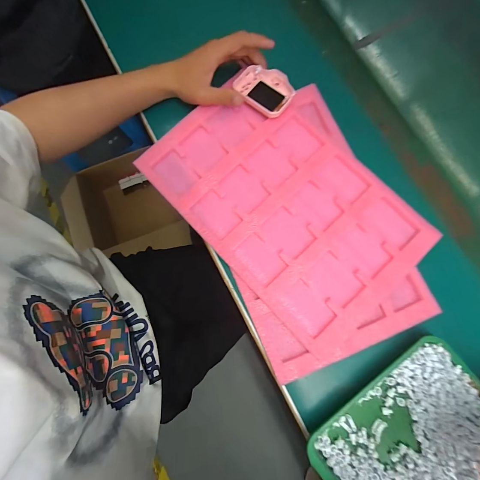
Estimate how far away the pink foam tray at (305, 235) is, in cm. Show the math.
Edges: (192, 112), (377, 309)
Actual span ≈ 37.9 cm
Span in the image = √((377 − 192)² + (309 − 112)²) = 270 px
Focal length ≈ 250 px
Depth = focal length × actual span / span in the image = 250 × 37.9 / 270 = 35.1 cm
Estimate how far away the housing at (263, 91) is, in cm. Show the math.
Edges: (240, 71), (288, 105)
Actual span ≈ 8.5 cm
Span in the image = √((288 − 240)² + (105 − 71)²) = 59 px
Depth = focal length × actual span / span in the image = 250 × 8.5 / 59 = 36.0 cm
